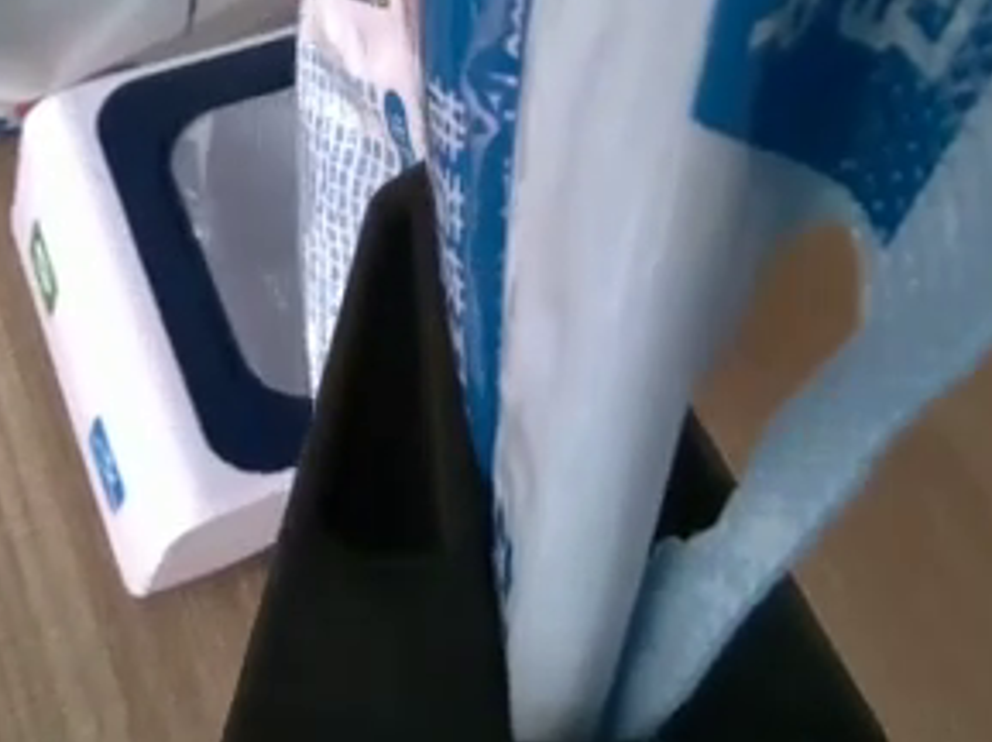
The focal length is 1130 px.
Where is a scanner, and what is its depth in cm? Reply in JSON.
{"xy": [173, 345], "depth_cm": 19.5}
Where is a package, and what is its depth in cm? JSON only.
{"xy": [650, 66], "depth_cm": 5.5}
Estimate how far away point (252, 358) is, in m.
0.198
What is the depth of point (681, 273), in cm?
5.9
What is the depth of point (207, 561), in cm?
21.7
